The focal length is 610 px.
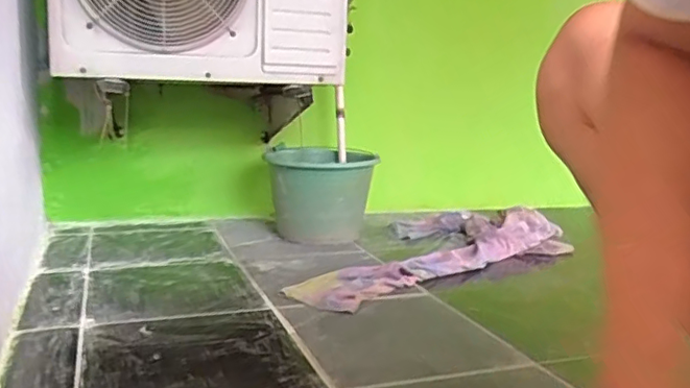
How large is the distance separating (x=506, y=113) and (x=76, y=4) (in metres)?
1.332

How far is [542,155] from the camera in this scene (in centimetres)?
202.9

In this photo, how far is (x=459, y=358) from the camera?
2.840 ft

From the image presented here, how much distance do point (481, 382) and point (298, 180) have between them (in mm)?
688

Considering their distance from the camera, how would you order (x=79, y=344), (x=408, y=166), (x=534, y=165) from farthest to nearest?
(x=534, y=165), (x=408, y=166), (x=79, y=344)

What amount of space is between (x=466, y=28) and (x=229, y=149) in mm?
810

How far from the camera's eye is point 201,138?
1.544 m

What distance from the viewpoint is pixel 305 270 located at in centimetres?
122.4

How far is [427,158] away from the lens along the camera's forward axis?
6.011 ft

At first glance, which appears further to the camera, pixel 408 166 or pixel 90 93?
pixel 408 166

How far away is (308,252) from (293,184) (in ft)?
0.513

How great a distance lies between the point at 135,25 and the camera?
1153 mm

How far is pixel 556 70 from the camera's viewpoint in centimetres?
56.2

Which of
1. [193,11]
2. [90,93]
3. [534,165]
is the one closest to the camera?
[193,11]

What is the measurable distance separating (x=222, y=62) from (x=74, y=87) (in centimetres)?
37.6

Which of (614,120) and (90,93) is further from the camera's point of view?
(90,93)

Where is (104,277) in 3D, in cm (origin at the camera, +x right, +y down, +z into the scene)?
(-45.3, 15.8, 114.0)

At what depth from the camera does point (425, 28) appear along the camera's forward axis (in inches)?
69.70

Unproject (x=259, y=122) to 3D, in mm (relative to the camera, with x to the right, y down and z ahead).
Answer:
(-228, -190, 1615)

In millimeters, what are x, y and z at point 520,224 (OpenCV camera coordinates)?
(409, 72, 1453)

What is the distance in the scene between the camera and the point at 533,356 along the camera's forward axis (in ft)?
2.893

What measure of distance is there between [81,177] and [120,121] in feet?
0.601

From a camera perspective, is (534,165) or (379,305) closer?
(379,305)
